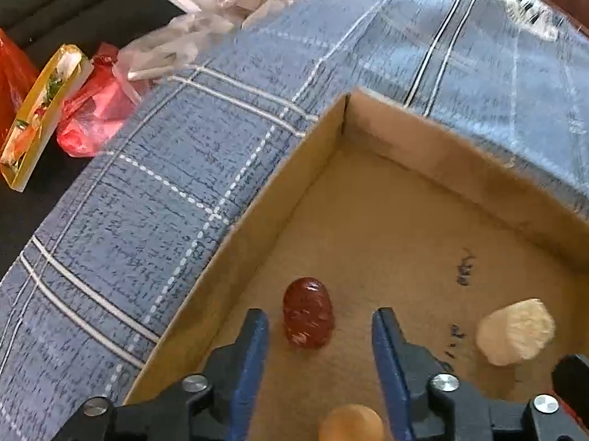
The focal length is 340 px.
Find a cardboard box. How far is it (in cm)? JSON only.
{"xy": [476, 177], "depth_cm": 18.3}
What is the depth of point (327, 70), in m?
0.22
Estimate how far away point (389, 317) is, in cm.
11.0
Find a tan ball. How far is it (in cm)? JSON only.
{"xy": [351, 434], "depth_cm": 11.6}
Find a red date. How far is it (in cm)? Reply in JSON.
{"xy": [307, 313], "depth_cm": 14.3}
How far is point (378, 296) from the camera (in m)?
0.17
